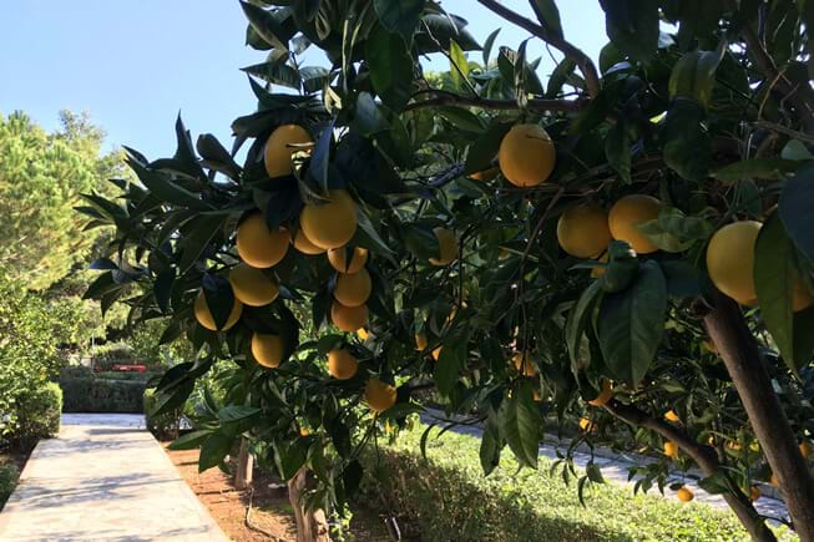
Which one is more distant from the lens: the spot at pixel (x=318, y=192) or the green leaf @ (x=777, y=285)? the spot at pixel (x=318, y=192)
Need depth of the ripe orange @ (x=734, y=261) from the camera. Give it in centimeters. 82.5 cm
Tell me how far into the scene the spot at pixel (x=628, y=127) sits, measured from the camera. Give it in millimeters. 1066 mm
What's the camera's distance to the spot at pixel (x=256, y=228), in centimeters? 101.0 cm
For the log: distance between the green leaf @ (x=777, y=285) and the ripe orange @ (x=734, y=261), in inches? 3.6 in
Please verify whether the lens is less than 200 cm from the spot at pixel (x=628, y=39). yep
